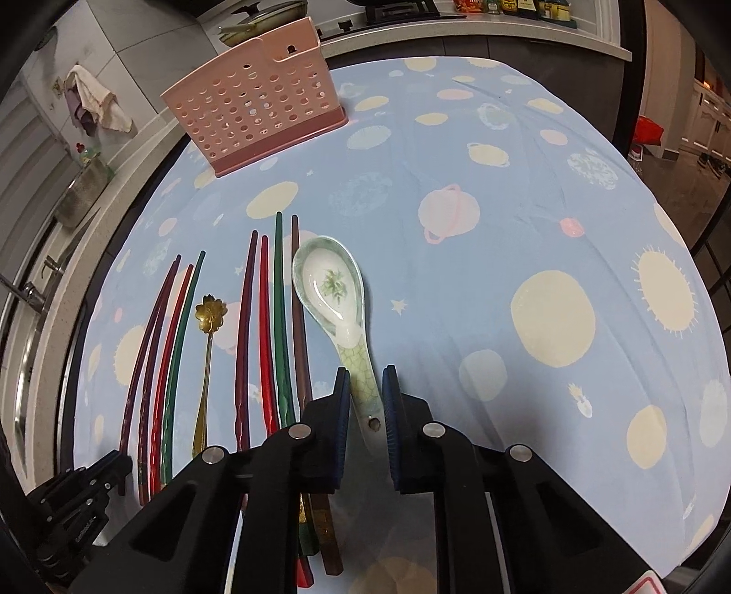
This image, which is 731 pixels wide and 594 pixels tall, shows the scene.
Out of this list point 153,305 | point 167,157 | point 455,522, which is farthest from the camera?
point 167,157

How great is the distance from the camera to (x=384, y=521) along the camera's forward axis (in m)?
0.102

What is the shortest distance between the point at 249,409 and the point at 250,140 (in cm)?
28.9

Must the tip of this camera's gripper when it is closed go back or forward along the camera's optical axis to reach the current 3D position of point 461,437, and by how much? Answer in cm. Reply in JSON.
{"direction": "back", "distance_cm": 5.8}

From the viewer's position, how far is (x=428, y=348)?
0.137 m

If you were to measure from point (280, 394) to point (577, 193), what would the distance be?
0.244 metres

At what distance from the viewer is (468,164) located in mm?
192

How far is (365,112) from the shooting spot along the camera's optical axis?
281mm

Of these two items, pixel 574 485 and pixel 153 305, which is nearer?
pixel 574 485

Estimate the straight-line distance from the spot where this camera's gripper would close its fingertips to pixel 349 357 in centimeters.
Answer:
2.0

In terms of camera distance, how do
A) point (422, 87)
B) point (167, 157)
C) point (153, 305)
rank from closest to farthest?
point (153, 305) < point (422, 87) < point (167, 157)

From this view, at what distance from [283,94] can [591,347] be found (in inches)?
13.42

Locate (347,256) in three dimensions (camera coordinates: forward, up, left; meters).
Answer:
(0.163, 0.029, 0.011)

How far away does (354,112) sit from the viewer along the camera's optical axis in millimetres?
288

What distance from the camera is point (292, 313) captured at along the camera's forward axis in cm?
16.8

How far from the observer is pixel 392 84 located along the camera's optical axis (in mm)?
314

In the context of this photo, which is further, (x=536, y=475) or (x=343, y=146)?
(x=343, y=146)

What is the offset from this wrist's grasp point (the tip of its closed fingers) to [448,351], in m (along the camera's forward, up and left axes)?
(0.004, 0.015, -0.039)

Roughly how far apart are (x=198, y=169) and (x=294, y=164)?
0.217 m

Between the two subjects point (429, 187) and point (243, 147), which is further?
point (243, 147)

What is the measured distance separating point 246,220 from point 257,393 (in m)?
0.157

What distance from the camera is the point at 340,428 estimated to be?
0.271ft

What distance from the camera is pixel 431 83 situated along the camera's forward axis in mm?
293

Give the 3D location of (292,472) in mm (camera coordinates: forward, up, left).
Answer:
(60, -41, 19)

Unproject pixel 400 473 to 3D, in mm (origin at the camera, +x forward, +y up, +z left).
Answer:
(64, -43, -9)

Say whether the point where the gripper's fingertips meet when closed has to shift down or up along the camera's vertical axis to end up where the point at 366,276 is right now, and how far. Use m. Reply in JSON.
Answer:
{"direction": "up", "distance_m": 0.055}

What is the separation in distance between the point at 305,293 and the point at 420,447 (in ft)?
0.367
